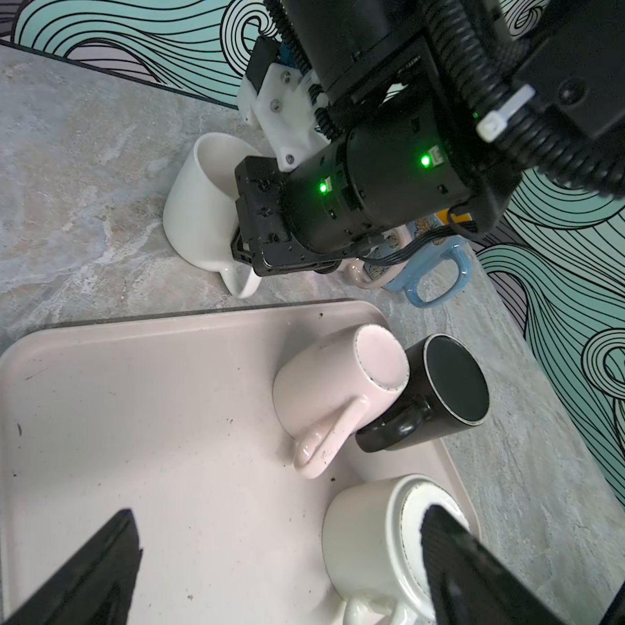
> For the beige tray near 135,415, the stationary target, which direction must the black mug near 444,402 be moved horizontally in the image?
left
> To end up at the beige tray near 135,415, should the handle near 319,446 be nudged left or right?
left
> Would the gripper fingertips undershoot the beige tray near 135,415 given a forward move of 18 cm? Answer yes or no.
no
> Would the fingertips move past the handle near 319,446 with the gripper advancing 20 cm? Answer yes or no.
yes
